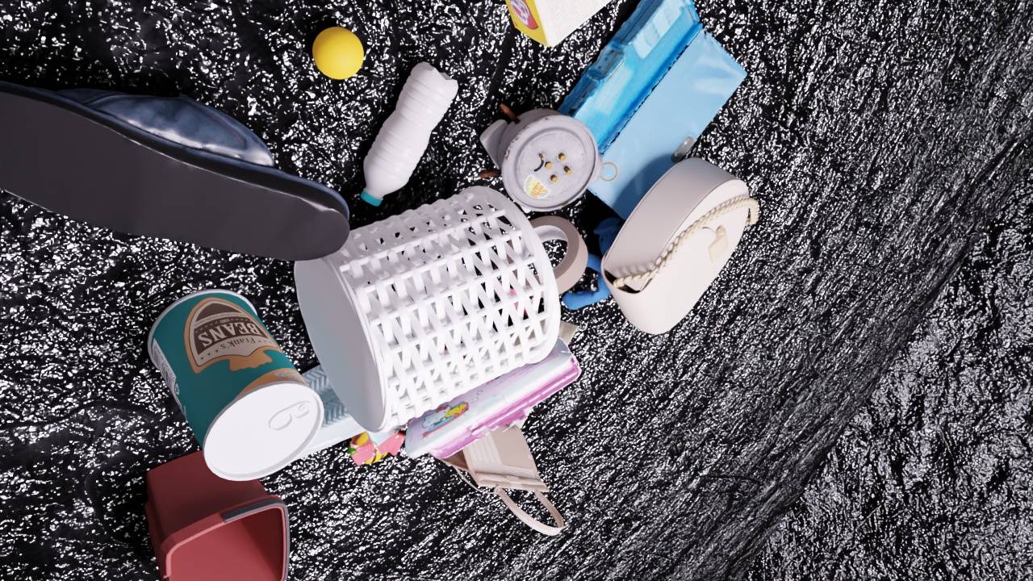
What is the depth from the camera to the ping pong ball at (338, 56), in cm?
59.7
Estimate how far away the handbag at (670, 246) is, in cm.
92.7
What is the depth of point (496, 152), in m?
0.806
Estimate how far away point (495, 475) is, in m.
0.957
